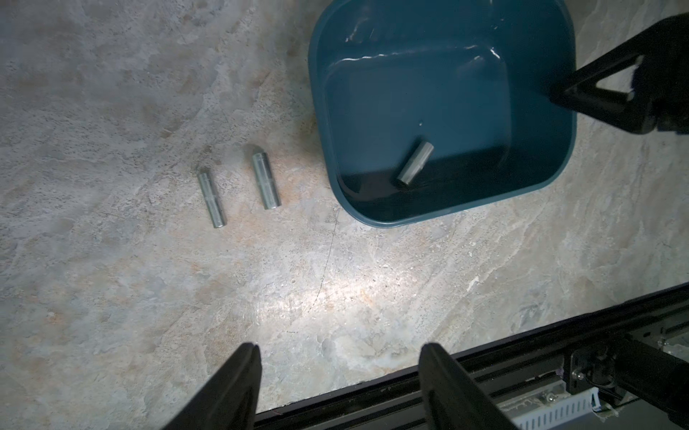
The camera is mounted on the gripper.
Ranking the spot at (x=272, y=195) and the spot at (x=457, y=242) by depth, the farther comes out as the spot at (x=457, y=242).
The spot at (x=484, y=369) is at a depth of 314 millimeters.
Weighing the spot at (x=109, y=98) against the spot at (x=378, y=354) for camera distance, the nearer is the spot at (x=109, y=98).
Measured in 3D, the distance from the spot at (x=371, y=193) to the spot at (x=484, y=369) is 267 millimeters.
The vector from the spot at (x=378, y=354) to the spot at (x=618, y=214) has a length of 390 millimeters.
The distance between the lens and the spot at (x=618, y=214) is 344 millimeters.
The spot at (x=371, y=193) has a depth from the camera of 254 millimeters.
